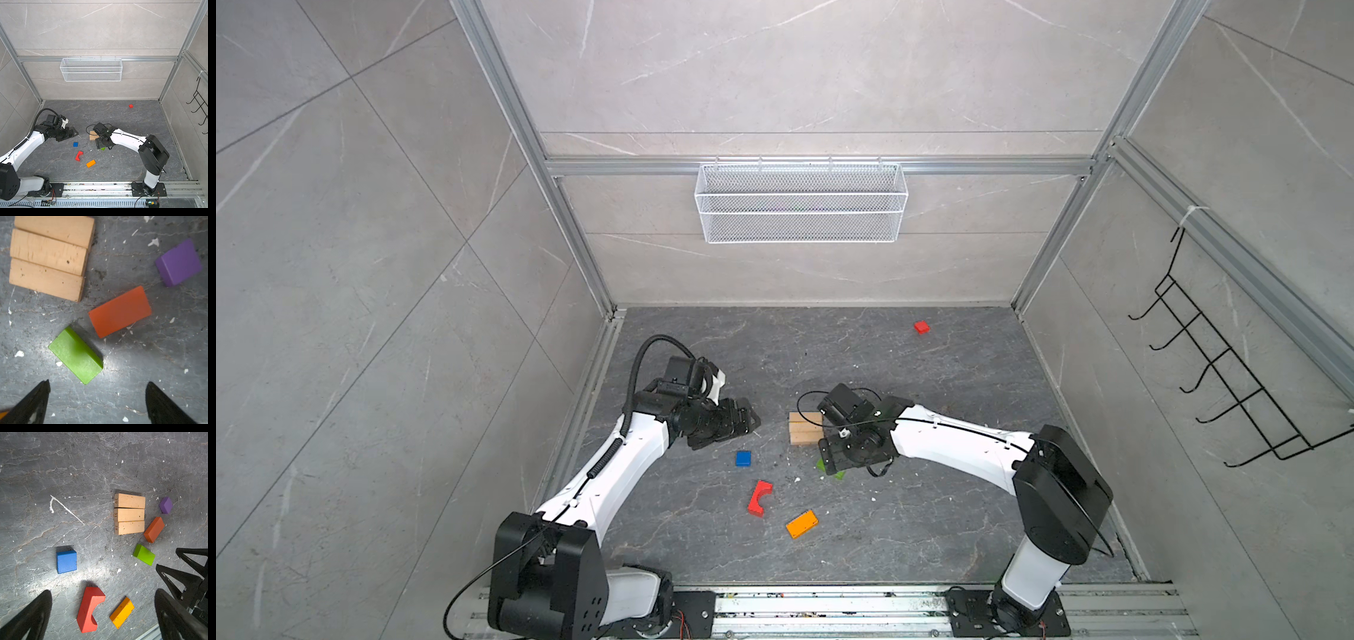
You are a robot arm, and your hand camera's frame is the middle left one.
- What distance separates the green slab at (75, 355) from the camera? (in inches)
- 5.1 in.
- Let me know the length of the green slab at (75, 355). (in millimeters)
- Roughly 59 mm at its longest.
